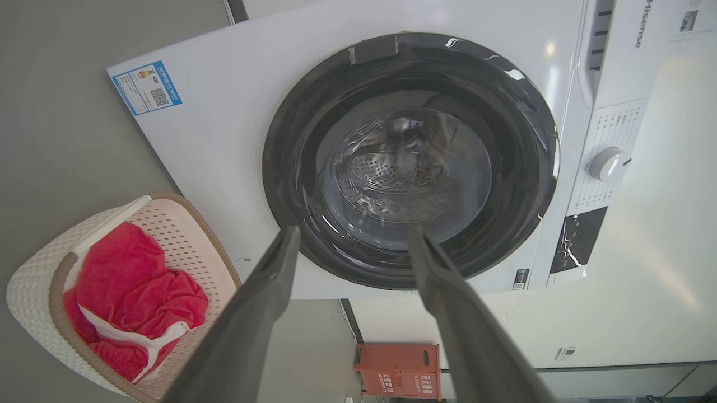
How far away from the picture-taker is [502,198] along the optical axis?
48.1 centimetres

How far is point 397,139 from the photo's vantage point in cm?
48.7

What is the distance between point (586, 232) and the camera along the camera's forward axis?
0.55 m

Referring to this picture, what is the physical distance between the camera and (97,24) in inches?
17.33

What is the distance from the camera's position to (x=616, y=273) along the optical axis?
1005mm

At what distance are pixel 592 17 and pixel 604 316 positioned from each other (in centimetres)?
128.7

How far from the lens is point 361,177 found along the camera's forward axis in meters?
0.54

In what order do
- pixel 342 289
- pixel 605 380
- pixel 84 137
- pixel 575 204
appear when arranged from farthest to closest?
1. pixel 605 380
2. pixel 342 289
3. pixel 575 204
4. pixel 84 137

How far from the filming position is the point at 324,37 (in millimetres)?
376

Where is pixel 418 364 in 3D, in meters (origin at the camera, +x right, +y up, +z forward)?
(0.335, -0.883, 1.604)

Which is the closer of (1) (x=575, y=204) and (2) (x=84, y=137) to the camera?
(2) (x=84, y=137)

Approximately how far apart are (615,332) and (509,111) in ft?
4.62

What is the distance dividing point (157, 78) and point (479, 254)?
64.8 cm

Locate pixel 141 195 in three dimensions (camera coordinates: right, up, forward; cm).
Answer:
(-40.8, 3.4, 50.0)

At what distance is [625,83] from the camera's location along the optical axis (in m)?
0.39

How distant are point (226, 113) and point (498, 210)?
0.50 meters

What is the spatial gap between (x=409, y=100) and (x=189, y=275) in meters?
0.51

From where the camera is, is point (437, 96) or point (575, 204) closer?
point (437, 96)

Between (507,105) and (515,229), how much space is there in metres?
0.23

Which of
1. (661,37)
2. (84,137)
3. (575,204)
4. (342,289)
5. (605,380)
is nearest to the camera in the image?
(661,37)

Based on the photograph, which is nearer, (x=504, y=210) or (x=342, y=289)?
(x=504, y=210)

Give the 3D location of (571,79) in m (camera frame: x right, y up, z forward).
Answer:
(0.303, 0.194, 0.389)

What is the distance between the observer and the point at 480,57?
1.170 ft
